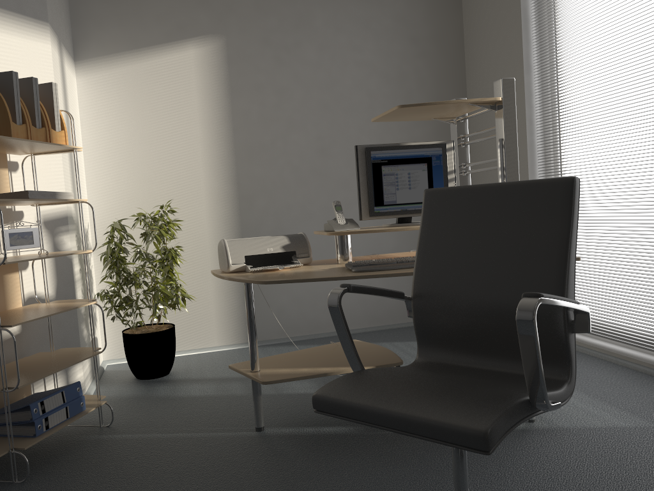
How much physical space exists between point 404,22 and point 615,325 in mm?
2763

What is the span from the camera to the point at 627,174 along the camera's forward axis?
3177 millimetres

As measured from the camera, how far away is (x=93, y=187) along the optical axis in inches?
157

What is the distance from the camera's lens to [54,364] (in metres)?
2.57

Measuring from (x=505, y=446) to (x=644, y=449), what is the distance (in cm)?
51

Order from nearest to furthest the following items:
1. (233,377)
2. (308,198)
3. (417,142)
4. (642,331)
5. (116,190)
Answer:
(417,142) < (642,331) < (233,377) < (116,190) < (308,198)

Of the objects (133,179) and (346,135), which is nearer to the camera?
(133,179)

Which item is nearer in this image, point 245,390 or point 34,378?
point 34,378

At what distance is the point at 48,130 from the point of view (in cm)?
258

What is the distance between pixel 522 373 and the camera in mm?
1596

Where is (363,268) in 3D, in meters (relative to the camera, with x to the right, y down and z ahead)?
(0.15, 0.09, 2.36)

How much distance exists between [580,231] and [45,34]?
3475mm

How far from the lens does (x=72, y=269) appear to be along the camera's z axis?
324 cm

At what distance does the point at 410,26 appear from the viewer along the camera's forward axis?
14.9 feet

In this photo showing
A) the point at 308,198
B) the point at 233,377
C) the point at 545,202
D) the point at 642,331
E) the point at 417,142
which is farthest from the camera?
the point at 308,198

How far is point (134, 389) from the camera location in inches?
134

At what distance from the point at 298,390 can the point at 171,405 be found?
0.69 metres

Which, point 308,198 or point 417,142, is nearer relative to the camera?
point 417,142

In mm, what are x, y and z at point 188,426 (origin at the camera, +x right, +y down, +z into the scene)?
(-671, 876, 2750)

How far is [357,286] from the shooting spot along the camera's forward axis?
161 centimetres

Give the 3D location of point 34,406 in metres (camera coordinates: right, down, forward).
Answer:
(-1.23, 0.68, 2.39)

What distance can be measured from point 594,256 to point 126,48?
3.49 m

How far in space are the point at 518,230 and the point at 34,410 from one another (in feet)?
6.78
